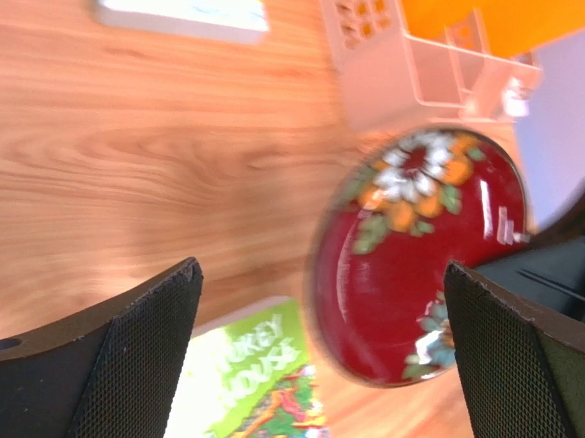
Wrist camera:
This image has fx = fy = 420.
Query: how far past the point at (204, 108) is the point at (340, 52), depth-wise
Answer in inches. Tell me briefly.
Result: The point at (340, 52) sits 3.6 in further back.
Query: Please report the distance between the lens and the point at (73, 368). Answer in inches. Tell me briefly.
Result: It's about 3.0 in away.
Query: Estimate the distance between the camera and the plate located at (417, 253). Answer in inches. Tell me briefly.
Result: 9.4 in or so.
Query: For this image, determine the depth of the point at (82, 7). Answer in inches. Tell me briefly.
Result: The camera is 11.2 in from the point at (82, 7).
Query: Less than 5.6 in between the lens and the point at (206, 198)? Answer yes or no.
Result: no
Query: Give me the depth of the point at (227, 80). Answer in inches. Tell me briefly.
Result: Roughly 13.6 in.
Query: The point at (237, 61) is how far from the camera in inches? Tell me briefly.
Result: I'd say 14.0 in.
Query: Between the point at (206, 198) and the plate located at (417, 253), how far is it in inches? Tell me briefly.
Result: Just about 6.4 in.
